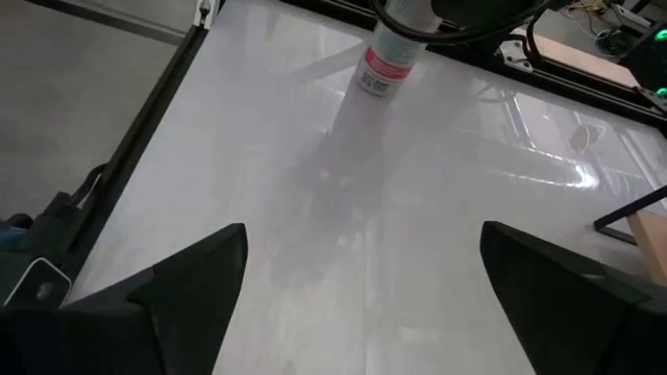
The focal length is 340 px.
<question>What depth does the camera see the spot at column 537, row 346 at (centimetres)?</question>
<answer>The camera is 8.1 centimetres from the spot at column 537, row 346.</answer>
<question>Tell me how far into the scene the spot at column 143, row 314 sits, measured from the camera. Answer in centimetres.</question>
<answer>Depth: 6.1 centimetres.</answer>
<question>In terms of depth, which comes first from the camera: the spot at column 152, row 245 or the spot at column 300, row 126?</question>
<answer>The spot at column 152, row 245 is closer.</answer>
<question>Find the real distance, not the image one, between the spot at column 453, row 290 and the spot at column 528, row 281. Answer in centimetres.</question>
<answer>Just about 21.9 centimetres.</answer>
